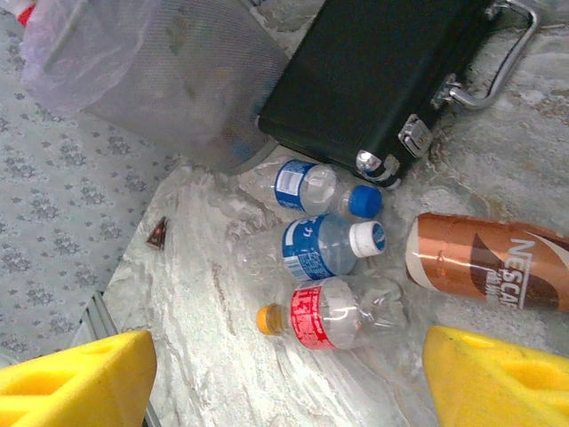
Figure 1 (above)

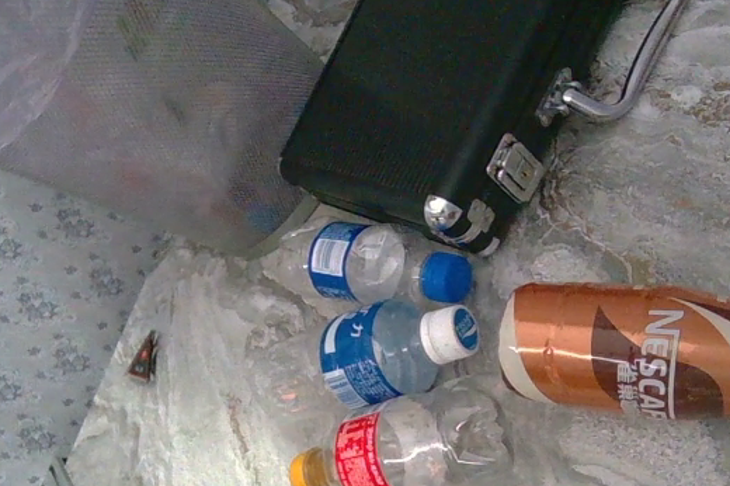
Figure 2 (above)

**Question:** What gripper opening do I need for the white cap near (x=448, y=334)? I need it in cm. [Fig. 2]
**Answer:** 3.4 cm

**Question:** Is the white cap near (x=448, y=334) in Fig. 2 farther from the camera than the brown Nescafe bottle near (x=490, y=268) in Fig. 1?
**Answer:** yep

